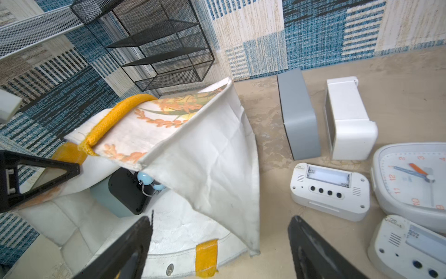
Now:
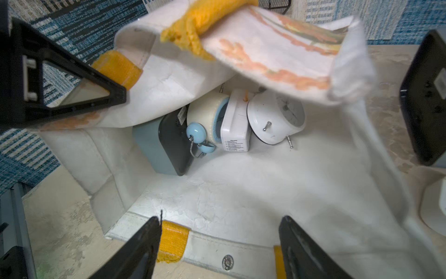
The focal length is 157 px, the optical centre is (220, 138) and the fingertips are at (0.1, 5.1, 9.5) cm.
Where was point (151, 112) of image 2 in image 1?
[99, 175]
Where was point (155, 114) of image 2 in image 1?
[103, 175]
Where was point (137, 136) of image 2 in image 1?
[95, 193]
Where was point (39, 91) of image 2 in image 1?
[16, 186]
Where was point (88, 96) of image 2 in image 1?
[50, 178]
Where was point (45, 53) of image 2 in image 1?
[19, 162]
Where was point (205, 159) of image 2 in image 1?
[159, 195]
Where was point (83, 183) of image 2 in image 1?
[53, 239]
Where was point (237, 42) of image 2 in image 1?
[112, 144]
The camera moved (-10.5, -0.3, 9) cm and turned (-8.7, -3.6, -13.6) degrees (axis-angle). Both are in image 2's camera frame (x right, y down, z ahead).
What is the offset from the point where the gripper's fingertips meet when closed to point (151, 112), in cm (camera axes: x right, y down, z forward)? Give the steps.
Same point in image 1: (99, 175)
Lens distortion: small
Without the rotation = (99, 175) rotated by (8.7, 3.6, 13.6) degrees = (113, 123)
Disparity in x = 113 - 151 = -38 px
Pixels from centre = 113 - 220 = -107 px
Depth = (focal length * move right - pixels from centre * move ahead) / disparity = (157 * (-10.5) - (-107) * 9) / (-38) = (-1648.5 - (-963)) / (-38) = -685.5 / (-38) = 18.0 cm
Right of the camera ~ -8.0 cm
Down from the camera ~ -2.8 cm
Offset = (right, down, depth) - fingertips = (-8.0, -2.8, 18.0) - (0.1, 5.1, 9.5) = (-8.1, -7.9, 8.5) cm
Between the fingers? no
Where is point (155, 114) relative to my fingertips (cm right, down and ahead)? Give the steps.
Same point in image 1: (103, 175)
Lens distortion: small
Without the rotation = (103, 175) rotated by (8.7, 3.6, 13.6) degrees = (116, 124)
Disparity in x = 116 - 155 = -39 px
Pixels from centre = 116 - 220 = -104 px
Depth = (focal length * move right - pixels from centre * move ahead) / disparity = (157 * (-10.5) - (-104) * 9) / (-39) = (-1648.5 - (-936)) / (-39) = -712.5 / (-39) = 18.3 cm
Right of the camera ~ -7.5 cm
Down from the camera ~ -2.6 cm
Offset = (right, down, depth) - fingertips = (-7.5, -2.6, 18.3) - (0.1, 5.1, 9.5) = (-7.6, -7.7, 8.8) cm
Between the fingers? no
